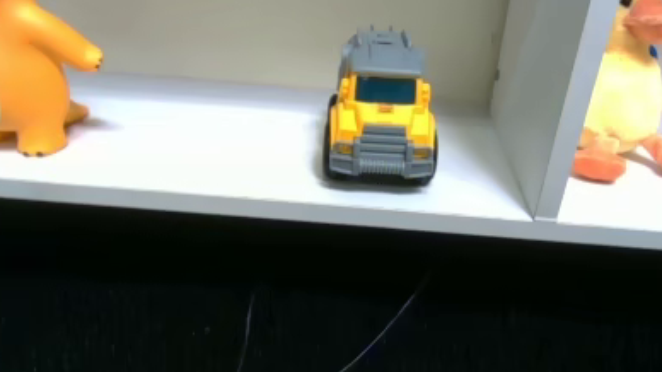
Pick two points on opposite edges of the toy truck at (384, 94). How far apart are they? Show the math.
Physical size ≈ 8.1 cm
Opposite edges: (378, 178), (390, 30)
Size in the image = √((390 - 378)² + (178 - 30)²) = 148 px
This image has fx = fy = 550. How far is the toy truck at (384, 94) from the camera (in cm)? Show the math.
Depth = focal length · physical size / size in the image = 550 · 8.1 / 148 = 30.1 cm
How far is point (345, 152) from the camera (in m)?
0.288
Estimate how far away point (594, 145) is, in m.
0.347
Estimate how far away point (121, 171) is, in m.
0.306
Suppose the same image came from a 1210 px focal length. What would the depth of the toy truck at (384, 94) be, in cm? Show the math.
Depth = focal length · physical size / size in the image = 1210 · 8.1 / 148 = 66.2 cm
